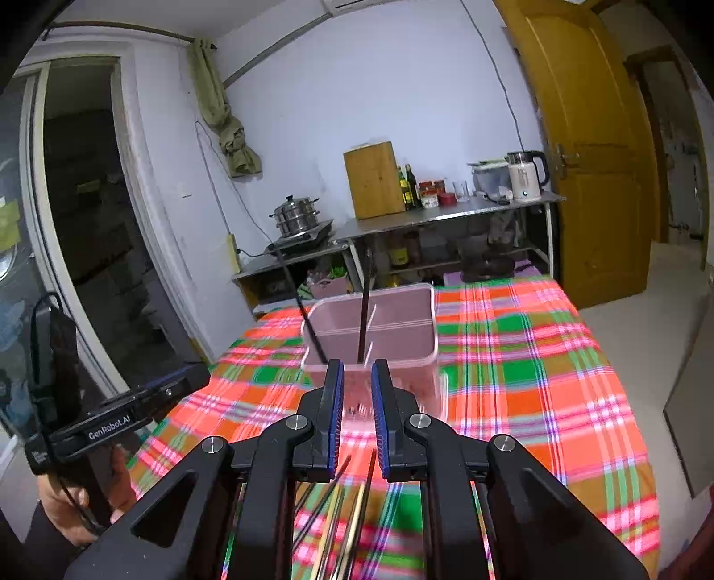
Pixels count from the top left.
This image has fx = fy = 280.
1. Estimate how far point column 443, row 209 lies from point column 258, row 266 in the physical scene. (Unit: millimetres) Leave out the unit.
1070
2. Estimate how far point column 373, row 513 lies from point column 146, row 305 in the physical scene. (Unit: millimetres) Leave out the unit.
2922
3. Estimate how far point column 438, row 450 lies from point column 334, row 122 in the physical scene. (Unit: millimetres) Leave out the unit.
1805
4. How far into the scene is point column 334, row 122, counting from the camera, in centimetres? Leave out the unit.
145.1
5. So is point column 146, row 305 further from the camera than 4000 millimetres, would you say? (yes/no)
No
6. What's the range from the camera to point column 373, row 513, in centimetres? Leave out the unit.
21.0
